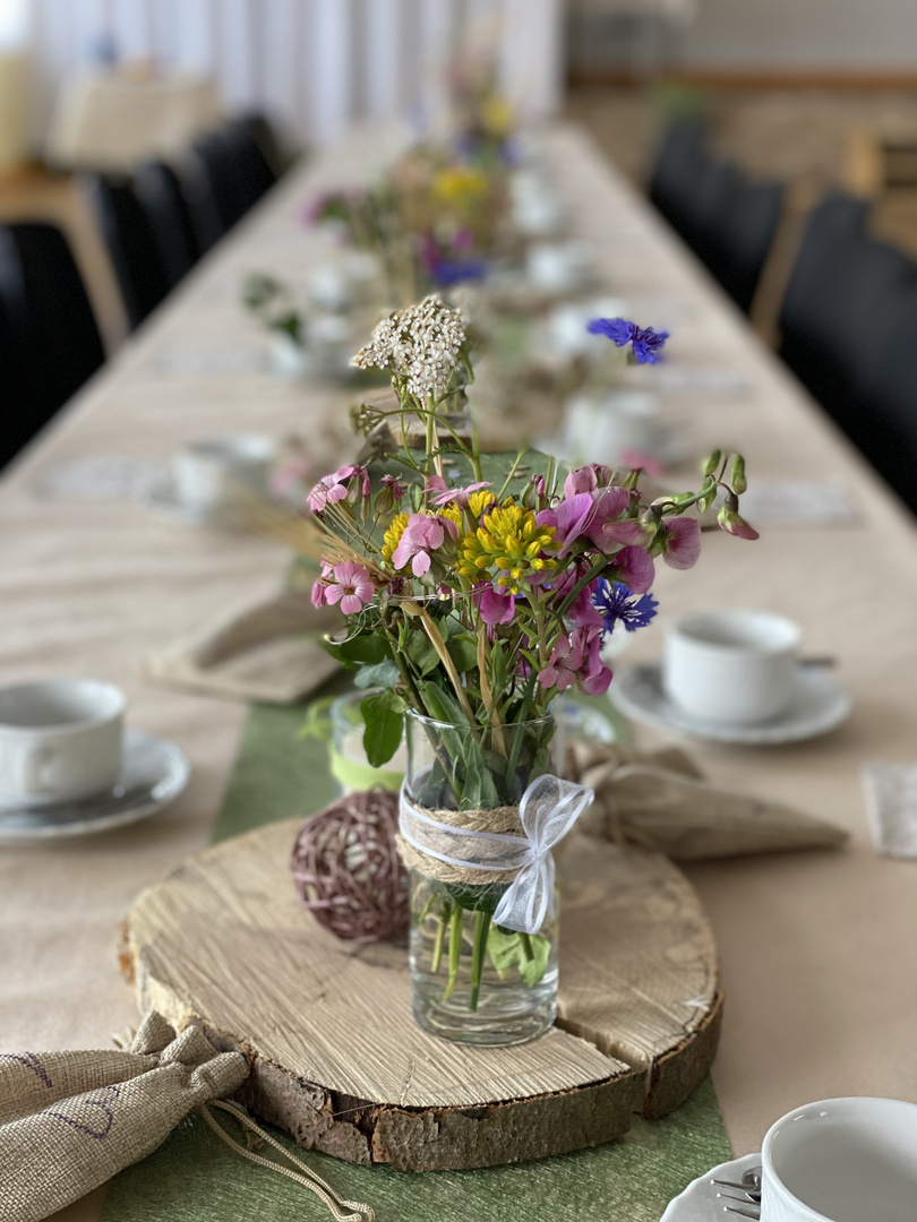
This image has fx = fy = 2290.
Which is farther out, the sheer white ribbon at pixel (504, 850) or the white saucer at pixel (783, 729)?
My answer is the white saucer.
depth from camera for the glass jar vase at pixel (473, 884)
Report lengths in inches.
It's roughly 39.3 inches from the lens.
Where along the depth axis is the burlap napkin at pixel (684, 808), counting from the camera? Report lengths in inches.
48.0 inches from the camera.
